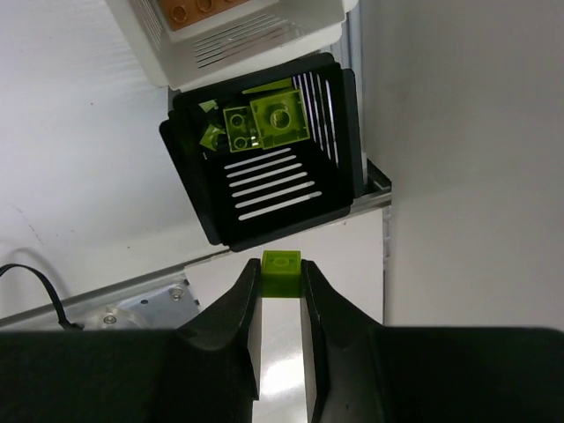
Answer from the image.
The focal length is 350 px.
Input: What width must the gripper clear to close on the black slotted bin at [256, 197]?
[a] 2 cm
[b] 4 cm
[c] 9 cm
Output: [c]
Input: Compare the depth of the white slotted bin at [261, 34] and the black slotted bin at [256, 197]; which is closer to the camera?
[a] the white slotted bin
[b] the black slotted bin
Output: [a]
